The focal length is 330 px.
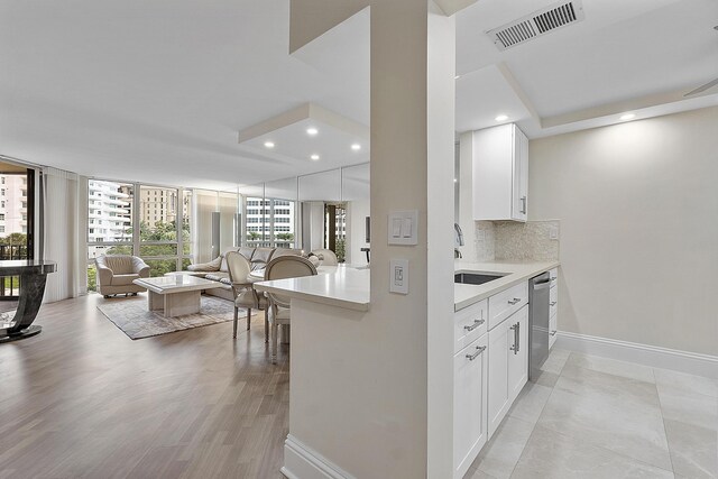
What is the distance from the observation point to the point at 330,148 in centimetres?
415

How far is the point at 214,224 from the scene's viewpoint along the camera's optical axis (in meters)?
8.43

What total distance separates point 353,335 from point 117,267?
7052mm

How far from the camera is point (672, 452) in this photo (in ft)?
5.74

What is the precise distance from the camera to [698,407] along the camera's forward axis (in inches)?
86.1

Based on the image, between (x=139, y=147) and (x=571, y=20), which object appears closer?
(x=571, y=20)

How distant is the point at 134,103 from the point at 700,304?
526 cm

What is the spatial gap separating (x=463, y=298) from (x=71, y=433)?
2369mm

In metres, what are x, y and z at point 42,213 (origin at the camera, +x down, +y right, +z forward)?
(-0.44, -5.40, 5.54)

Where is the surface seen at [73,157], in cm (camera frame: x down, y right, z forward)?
(-126, -441, 502)

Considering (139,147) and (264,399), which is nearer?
(264,399)

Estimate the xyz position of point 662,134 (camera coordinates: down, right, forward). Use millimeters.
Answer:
(-938, 2699, 2893)

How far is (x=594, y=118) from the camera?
297 centimetres

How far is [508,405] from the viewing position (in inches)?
77.5

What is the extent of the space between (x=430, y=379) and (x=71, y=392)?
2785mm

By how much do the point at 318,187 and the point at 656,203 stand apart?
4779mm

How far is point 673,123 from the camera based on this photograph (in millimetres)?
2846

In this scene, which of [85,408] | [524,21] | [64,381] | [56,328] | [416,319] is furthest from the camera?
[56,328]

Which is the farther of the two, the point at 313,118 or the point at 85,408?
the point at 313,118

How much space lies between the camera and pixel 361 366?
1304 mm

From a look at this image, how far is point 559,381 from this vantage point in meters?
2.59

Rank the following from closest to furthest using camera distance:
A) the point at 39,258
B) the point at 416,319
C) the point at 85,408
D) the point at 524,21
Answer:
the point at 416,319
the point at 524,21
the point at 85,408
the point at 39,258

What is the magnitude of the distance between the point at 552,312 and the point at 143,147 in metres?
5.41
